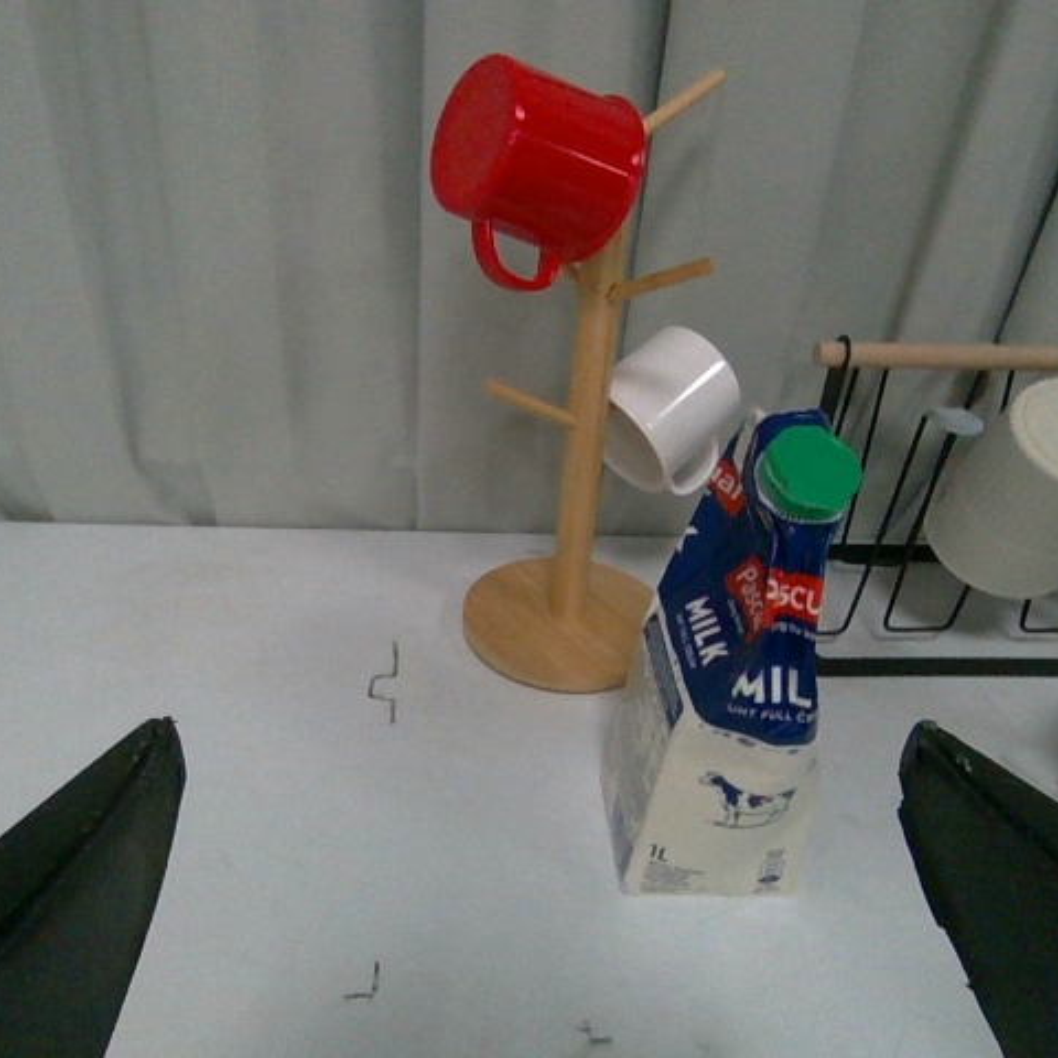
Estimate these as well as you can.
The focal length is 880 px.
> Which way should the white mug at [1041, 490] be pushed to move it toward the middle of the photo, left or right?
Left.
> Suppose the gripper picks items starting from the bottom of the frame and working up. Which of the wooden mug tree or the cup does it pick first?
The wooden mug tree.
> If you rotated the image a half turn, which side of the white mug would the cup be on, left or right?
Right.
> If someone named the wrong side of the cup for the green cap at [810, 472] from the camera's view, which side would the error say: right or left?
Left.
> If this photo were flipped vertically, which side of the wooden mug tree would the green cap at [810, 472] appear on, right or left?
Right.
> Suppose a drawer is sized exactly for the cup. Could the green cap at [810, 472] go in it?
Yes.
